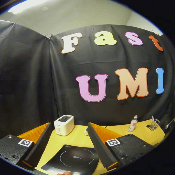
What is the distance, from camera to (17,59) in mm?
391

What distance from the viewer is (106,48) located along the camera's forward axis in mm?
645

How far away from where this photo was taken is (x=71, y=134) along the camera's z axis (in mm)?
564

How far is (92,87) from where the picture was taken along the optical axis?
0.72 m

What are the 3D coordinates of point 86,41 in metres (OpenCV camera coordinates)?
(0.018, -0.534, 0.678)

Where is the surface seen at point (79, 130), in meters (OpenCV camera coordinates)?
(-0.053, 0.474, 0.642)

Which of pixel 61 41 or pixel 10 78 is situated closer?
pixel 10 78

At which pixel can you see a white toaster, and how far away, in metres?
(64, 124), 0.519 metres

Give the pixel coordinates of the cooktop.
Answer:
(74, 159)

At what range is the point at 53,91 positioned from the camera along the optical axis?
2.665 ft

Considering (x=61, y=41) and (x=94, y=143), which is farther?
(x=61, y=41)

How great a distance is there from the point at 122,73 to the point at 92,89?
12.64 inches

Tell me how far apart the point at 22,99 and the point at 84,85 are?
56.4 centimetres

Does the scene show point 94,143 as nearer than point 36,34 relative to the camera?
Yes

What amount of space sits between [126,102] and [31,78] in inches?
34.90

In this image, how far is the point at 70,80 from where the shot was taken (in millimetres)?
762

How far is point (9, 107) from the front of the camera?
31.3cm

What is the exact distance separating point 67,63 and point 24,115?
68.8 centimetres

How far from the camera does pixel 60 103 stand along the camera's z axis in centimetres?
82.2
